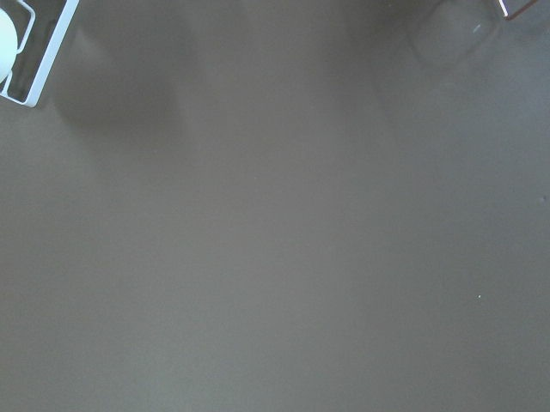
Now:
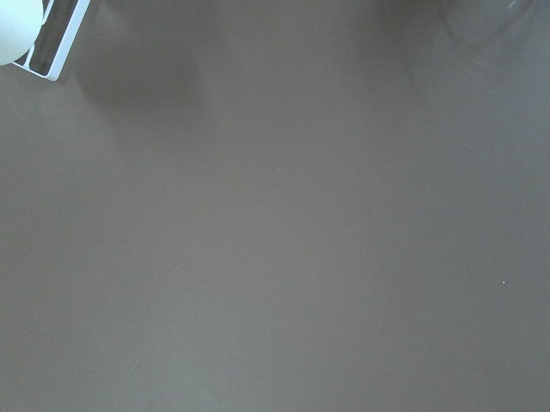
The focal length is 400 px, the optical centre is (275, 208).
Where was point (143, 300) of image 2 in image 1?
[132, 337]
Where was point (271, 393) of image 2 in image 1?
out of view
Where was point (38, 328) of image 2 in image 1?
[37, 369]
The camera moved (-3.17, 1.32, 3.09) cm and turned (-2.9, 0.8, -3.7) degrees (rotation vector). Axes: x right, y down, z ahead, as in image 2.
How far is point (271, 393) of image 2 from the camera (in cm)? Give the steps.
Same point in image 1: out of view, so can't triangulate
Depth by eye ≈ 36.8 cm
